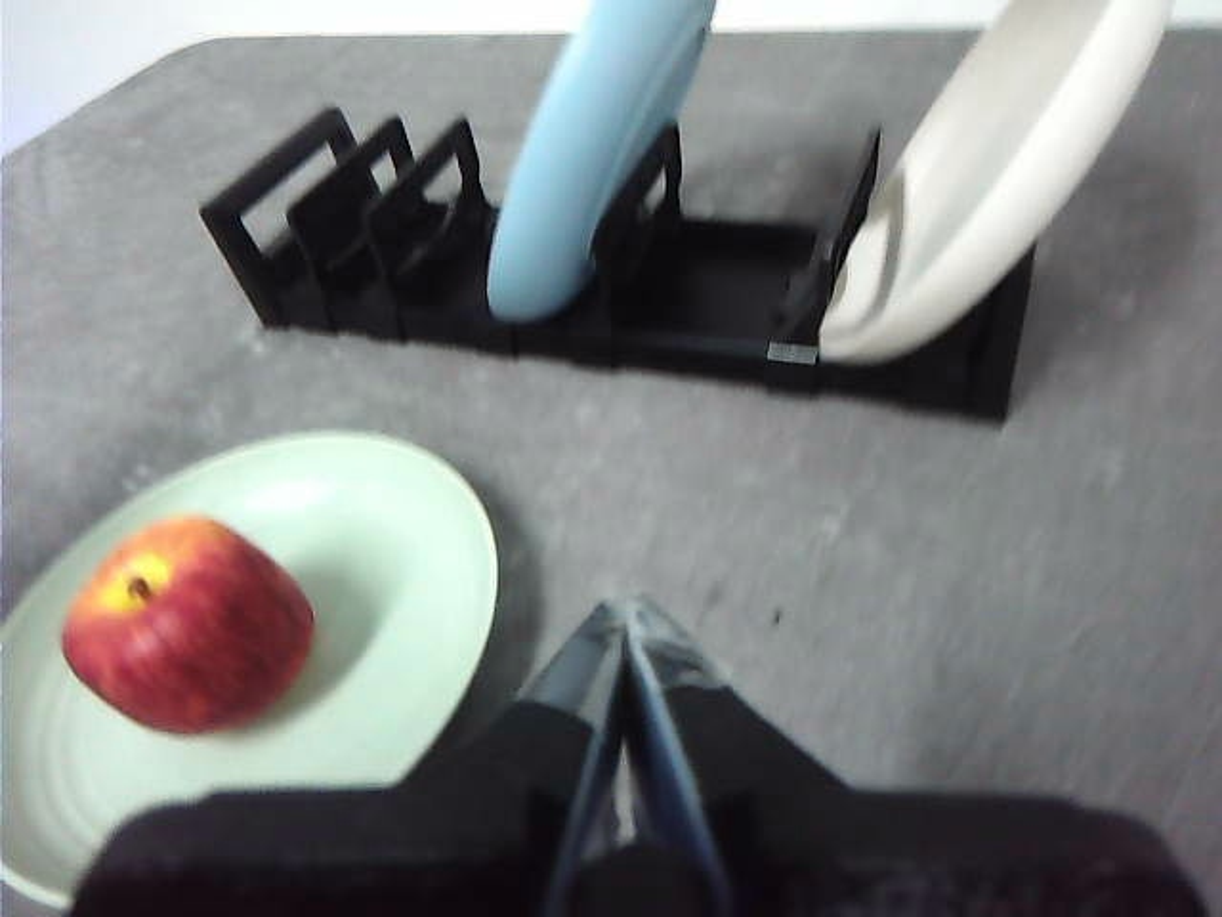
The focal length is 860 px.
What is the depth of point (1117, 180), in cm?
46.0
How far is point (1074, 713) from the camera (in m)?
0.271
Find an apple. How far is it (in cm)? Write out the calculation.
Location: (188, 631)
Edges: (102, 565), (278, 696)
Size in the image = √((278 − 102)² + (696 − 565)²) = 219 px
Actual size ≈ 7.3 cm
Depth = focal length × actual size / size in the image = 860 × 7.3 / 219 = 28.7 cm
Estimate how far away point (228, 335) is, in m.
0.503
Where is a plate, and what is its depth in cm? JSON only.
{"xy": [379, 530], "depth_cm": 36.7}
